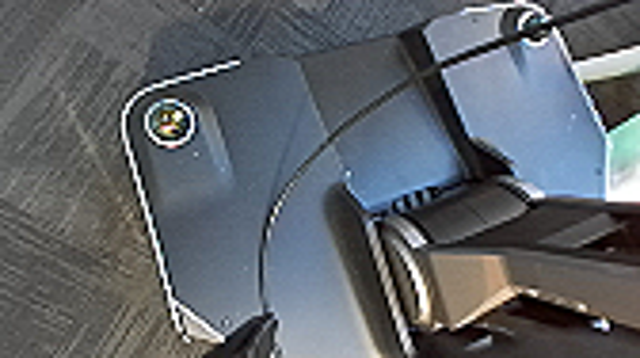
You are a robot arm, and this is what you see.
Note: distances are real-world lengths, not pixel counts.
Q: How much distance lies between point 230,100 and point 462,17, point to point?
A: About 13.9in.
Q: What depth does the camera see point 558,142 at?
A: About 19.0in.
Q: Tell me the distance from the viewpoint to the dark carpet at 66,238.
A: About 23.4in.
